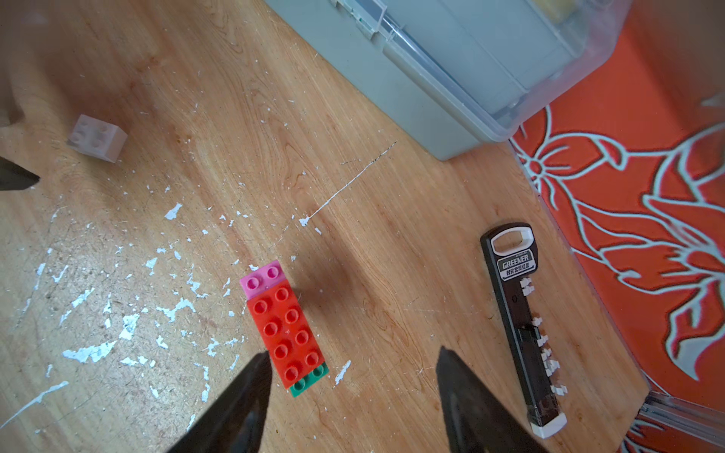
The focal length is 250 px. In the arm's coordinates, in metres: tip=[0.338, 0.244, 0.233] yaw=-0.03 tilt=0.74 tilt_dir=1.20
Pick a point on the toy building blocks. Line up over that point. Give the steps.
Toy building blocks: pixel (286, 333)
Going straight down, the gripper lands at: (302, 308)
Offset right in the picture: about -0.023 m
Offset up in the picture: about -0.005 m
Picture right, in the arm's axes = (cos(yaw), sin(yaw)) = (cos(-0.03), sin(-0.03)) = (1.000, -0.030)
Picture up, in the arm's axes = (-sin(yaw), cos(yaw)) = (0.030, 1.000)
Move = offset right * picture right + offset up * picture up = -0.023 * (1.000, -0.030) + (-0.005) * (0.030, 1.000) = (-0.023, -0.004) m
Goal = tip + move = (0.338, 0.244) + (-0.023, -0.004) = (0.315, 0.240) m
Distance to move = sqrt((-0.023)^2 + (-0.004)^2) = 0.023 m
Lined up before moving (within 0.02 m)? 0.023 >= 0.02, so no
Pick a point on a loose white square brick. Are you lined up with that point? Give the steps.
Loose white square brick: pixel (97, 138)
Going straight down, the gripper lands at: (302, 308)
Offset right in the picture: about -0.212 m
Offset up in the picture: about 0.157 m
Picture right, in the arm's axes = (cos(yaw), sin(yaw)) = (cos(-0.03), sin(-0.03)) = (1.000, -0.030)
Picture up, in the arm's axes = (-sin(yaw), cos(yaw)) = (0.030, 1.000)
Move = offset right * picture right + offset up * picture up = -0.212 * (1.000, -0.030) + 0.157 * (0.030, 1.000) = (-0.207, 0.163) m
Goal = tip + move = (0.338, 0.244) + (-0.207, 0.163) = (0.131, 0.407) m
Distance to move = sqrt((-0.207)^2 + 0.163^2) = 0.263 m
Lined up (within 0.02 m)? 0.263 >= 0.02, so no
